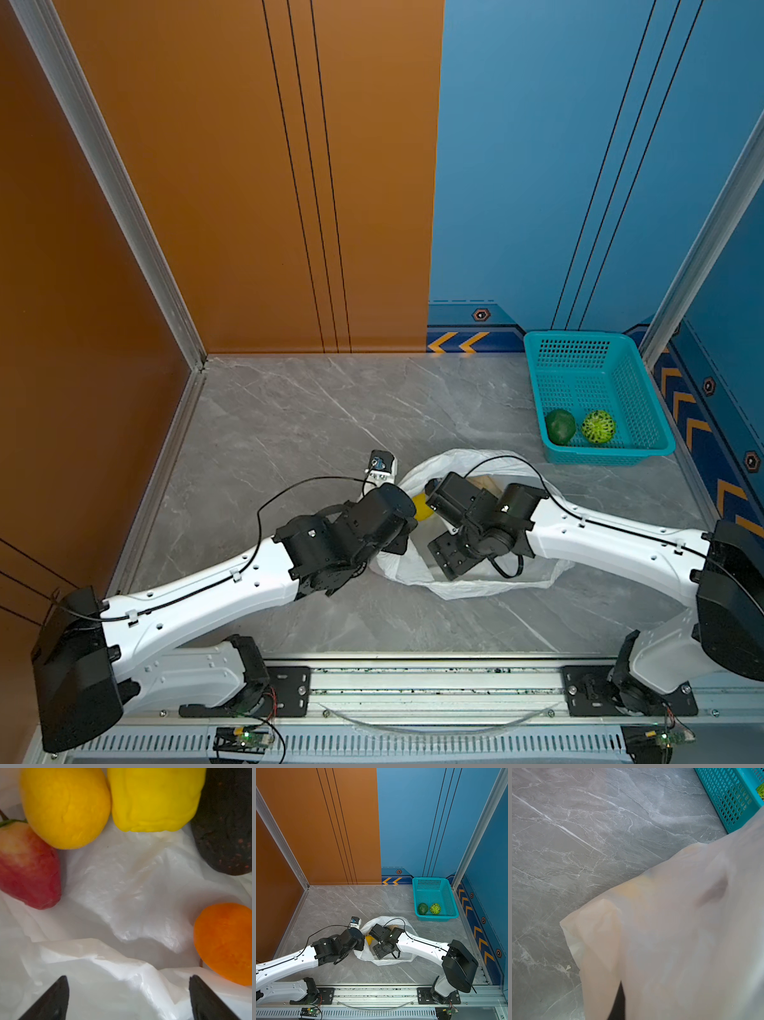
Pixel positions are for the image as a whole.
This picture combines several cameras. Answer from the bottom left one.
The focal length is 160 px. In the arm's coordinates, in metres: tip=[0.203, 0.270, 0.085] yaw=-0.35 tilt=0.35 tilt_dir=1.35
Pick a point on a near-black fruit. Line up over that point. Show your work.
Near-black fruit: at (241, 821)
Where the gripper would land: (130, 937)
Error right in the picture ~ 0.074 m
Error up in the picture ~ 0.093 m
Picture right, in the arm's axes = (cos(yaw), sin(yaw)) = (cos(-0.35), sin(-0.35)) = (0.939, -0.343)
Picture up, in the arm's axes = (-sin(yaw), cos(yaw)) = (0.343, 0.939)
Move = error right * picture right + error up * picture up = 0.074 * (0.939, -0.343) + 0.093 * (0.343, 0.939) = (0.101, 0.062) m
Goal = tip + move = (0.203, 0.270) + (0.101, 0.062) = (0.304, 0.332) m
Distance to move = sqrt(0.101**2 + 0.062**2) = 0.119 m
Lined up to begin with (within 0.02 m)? 0.119 >= 0.02, so no
